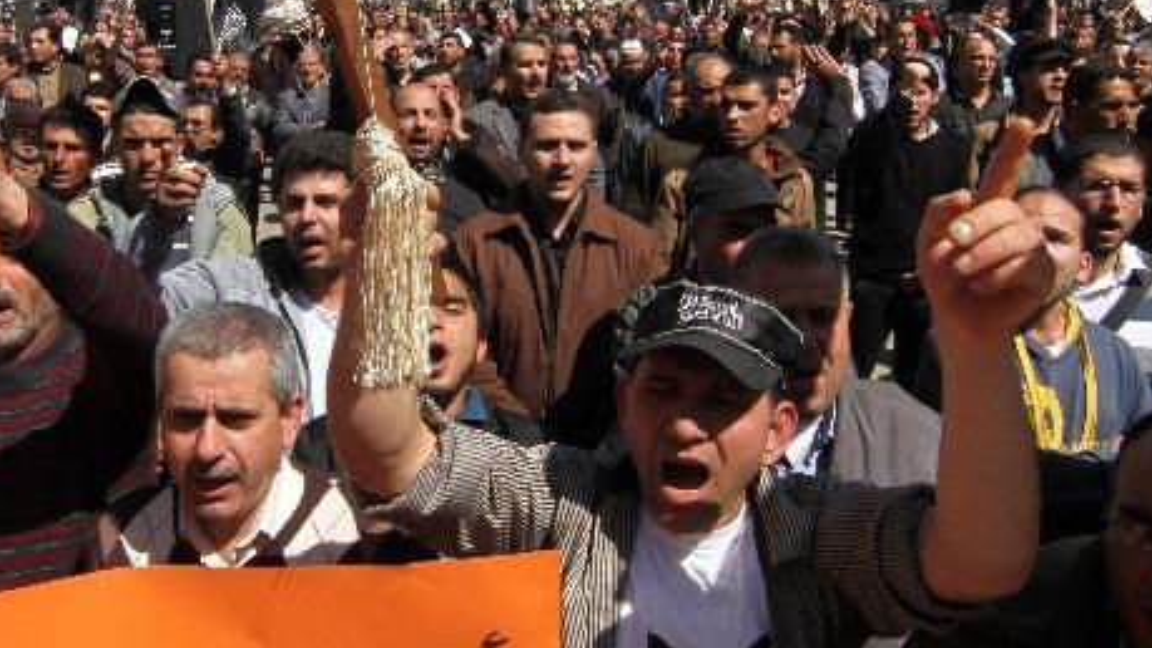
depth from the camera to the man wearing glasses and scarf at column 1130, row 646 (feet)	4.9
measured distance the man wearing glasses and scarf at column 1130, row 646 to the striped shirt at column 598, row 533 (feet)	1.6
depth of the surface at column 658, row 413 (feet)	5.2
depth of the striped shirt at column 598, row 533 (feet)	5.3
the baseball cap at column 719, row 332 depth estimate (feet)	5.0
